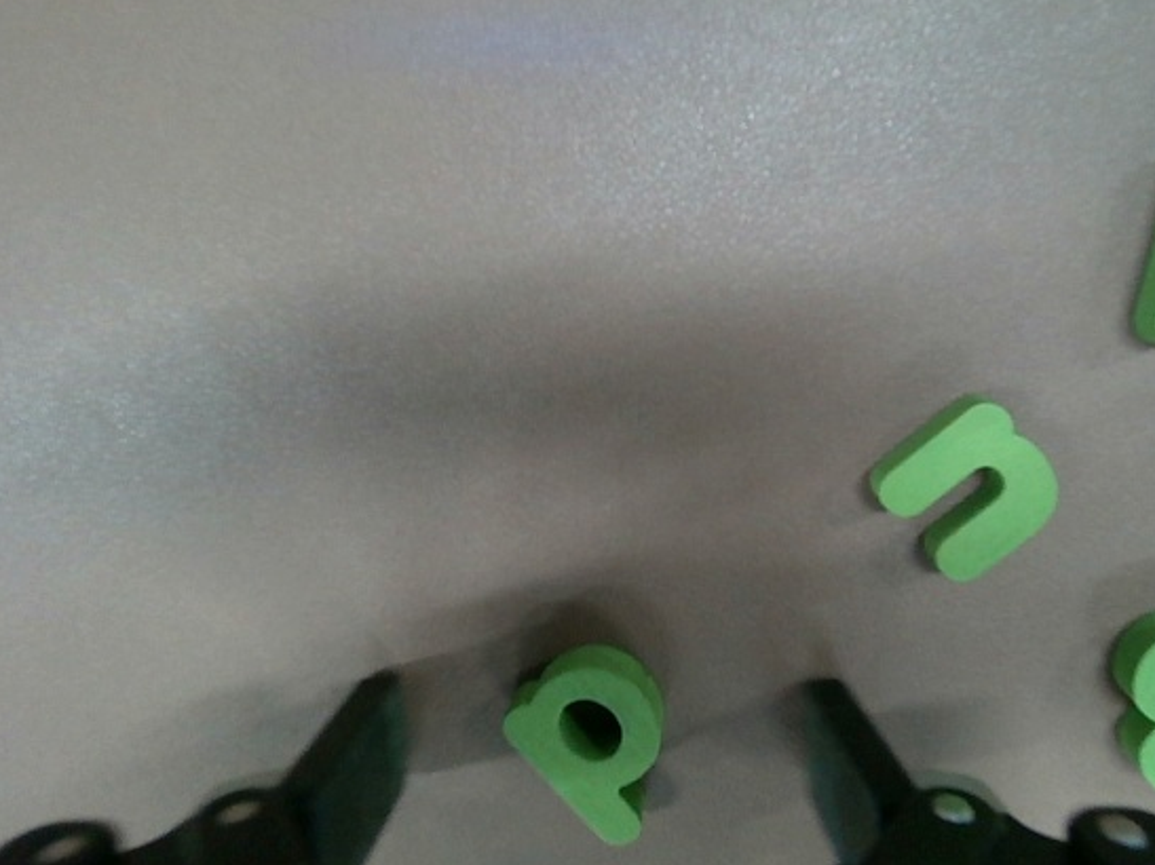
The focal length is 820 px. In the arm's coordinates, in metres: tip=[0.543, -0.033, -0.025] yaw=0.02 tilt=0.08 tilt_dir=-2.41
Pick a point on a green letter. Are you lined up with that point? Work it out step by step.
Green letter: at (592, 735)
Spot straight below the gripper: (605, 701)
Gap right in the picture ≈ 0.000 m
Gap up in the picture ≈ 0.003 m
Picture right, in the arm's axes = (cos(yaw), sin(yaw)) = (cos(0.02), sin(0.02)) = (1.000, 0.020)
Picture up, in the arm's axes = (-sin(yaw), cos(yaw)) = (-0.020, 1.000)
Move = gap right * picture right + gap up * picture up = 0.000 * (1.000, 0.020) + 0.003 * (-0.020, 1.000) = (0.000, 0.003) m
Goal = tip + move = (0.543, -0.033) + (0.000, 0.003) = (0.543, -0.030) m
Length of the move = sqrt(0.000^2 + 0.003^2) = 0.003 m
Lined up (within 0.02 m)? 0.003 < 0.02, so yes
